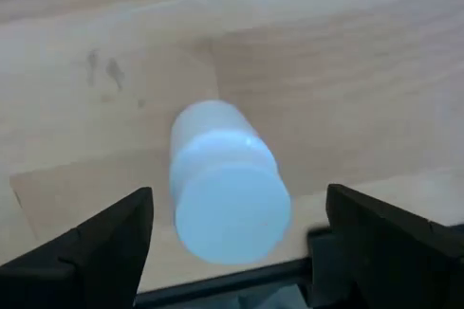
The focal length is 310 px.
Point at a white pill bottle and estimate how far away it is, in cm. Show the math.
Position in the image: (226, 186)
Endpoints: (170, 190), (279, 174)
Apparent size = sqrt((279 - 170)**2 + (190 - 174)**2) = 110 px
Actual size ~ 3.4 cm
Distance = focal length * actual size / apparent size = 310 * 3.4 / 110 = 9.6 cm
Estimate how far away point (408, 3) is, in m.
0.14
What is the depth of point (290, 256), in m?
0.19
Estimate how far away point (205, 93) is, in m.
0.15
